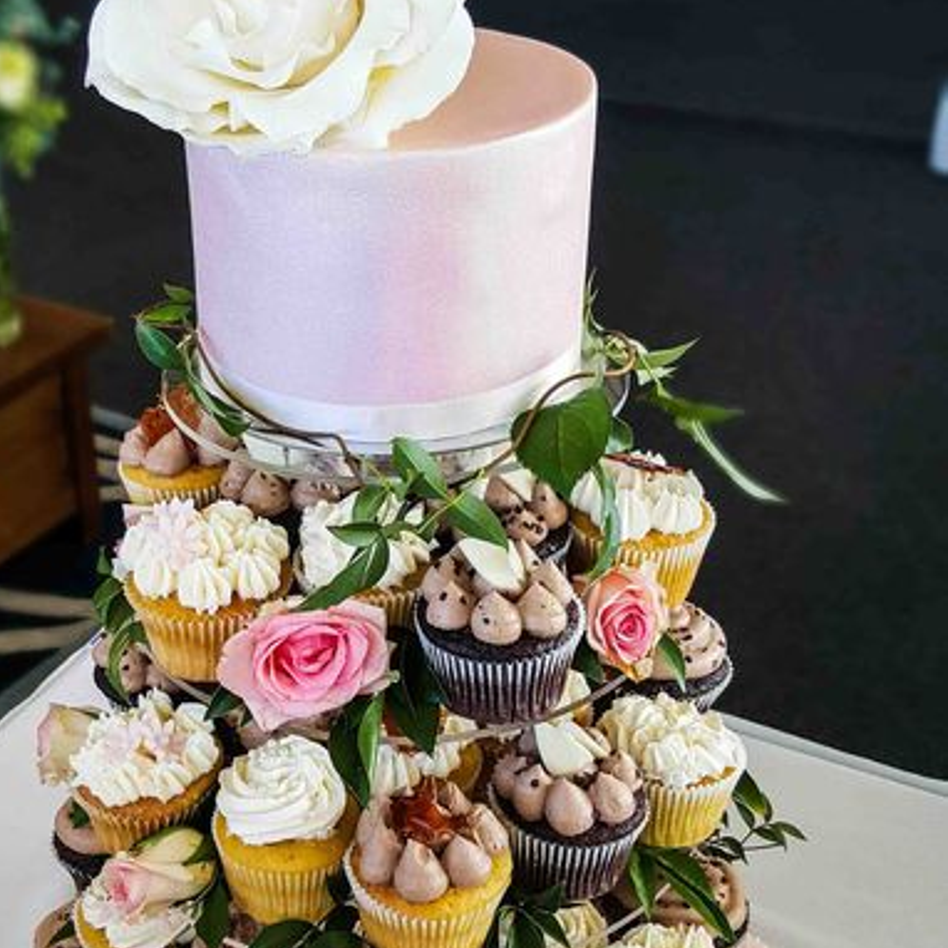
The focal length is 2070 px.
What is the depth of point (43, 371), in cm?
176.7
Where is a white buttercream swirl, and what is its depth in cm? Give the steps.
Pixel: (202, 554)
Opposite edges: (117, 552), (286, 559)
Apparent span = √((286 - 117)² + (559 - 552)²) = 169 px
Real span ≈ 6.7 cm
Distance from the camera = focal length × real span / apparent span = 2070 × 6.7 / 169 = 82.1 cm
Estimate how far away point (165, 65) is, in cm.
69.8
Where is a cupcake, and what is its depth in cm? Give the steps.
Pixel: (569, 807)
Opposite edges: (547, 723), (591, 897)
Apparent span = √((591 - 547)² + (897 - 723)²) = 179 px
Real span ≈ 7.2 cm
Distance from the camera = focal length × real span / apparent span = 2070 × 7.2 / 179 = 83.3 cm
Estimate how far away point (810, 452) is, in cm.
211.5
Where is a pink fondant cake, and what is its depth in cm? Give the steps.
Pixel: (405, 259)
Opposite edges: (217, 373), (594, 125)
Apparent span = √((594 - 217)² + (373 - 125)²) = 451 px
Real span ≈ 16.6 cm
Distance from the camera = focal length × real span / apparent span = 2070 × 16.6 / 451 = 76.2 cm
